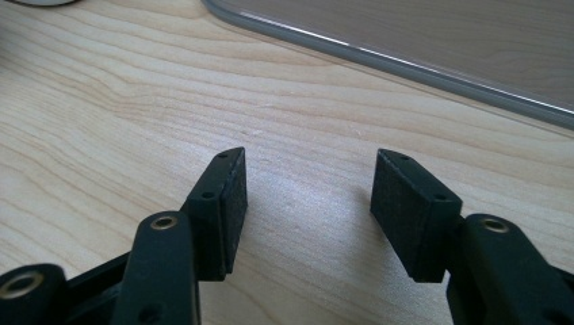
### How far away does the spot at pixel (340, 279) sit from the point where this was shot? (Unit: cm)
Seen from the camera, the spot at pixel (340, 279) lies at a depth of 10 cm.

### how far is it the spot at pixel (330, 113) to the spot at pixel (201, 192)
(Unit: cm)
The Euclidean distance from the spot at pixel (330, 113) to the spot at pixel (201, 192) measures 8 cm.

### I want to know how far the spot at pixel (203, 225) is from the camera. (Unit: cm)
Measured from the camera, the spot at pixel (203, 225) is 7 cm away.

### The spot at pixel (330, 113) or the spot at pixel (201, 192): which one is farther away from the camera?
Between the spot at pixel (330, 113) and the spot at pixel (201, 192), the object deeper in the scene is the spot at pixel (330, 113).

